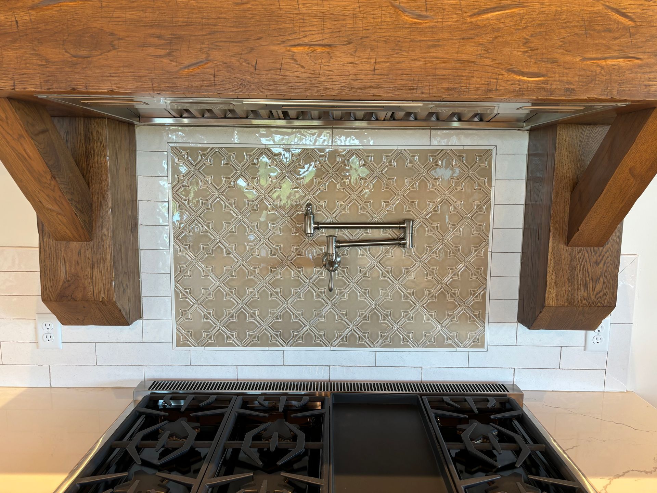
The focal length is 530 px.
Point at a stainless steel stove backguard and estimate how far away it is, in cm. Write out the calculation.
Position in the image: (320, 388)
Edges: (137, 388), (520, 390)
Apparent size = √((520 - 137)² + (390 - 388)²) = 383 px
Actual size ≈ 121.1 cm
Depth = focal length × actual size / apparent size = 530 × 121.1 / 383 = 167.6 cm
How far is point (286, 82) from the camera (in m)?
1.143
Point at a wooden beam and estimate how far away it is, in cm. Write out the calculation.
Position in the image: (545, 237)
Edges: (555, 125), (567, 328)
Apparent size = √((567 - 555)² + (328 - 125)²) = 203 px
Actual size ≈ 59.0 cm
Depth = focal length × actual size / apparent size = 530 × 59.0 / 203 = 154.0 cm
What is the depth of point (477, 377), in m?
1.735
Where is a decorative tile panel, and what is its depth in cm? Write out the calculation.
Position in the image: (286, 270)
Edges: (173, 246), (486, 246)
Apparent size = 486 - 173 = 313 px
Actual size ≈ 99.7 cm
Depth = focal length × actual size / apparent size = 530 × 99.7 / 313 = 168.8 cm
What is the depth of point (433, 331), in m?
1.720
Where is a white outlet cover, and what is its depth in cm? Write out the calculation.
Position in the image: (48, 332)
Edges: (44, 313), (52, 348)
Apparent size = √((52 - 44)² + (348 - 313)²) = 36 px
Actual size ≈ 11.5 cm
Depth = focal length × actual size / apparent size = 530 × 11.5 / 36 = 169.3 cm
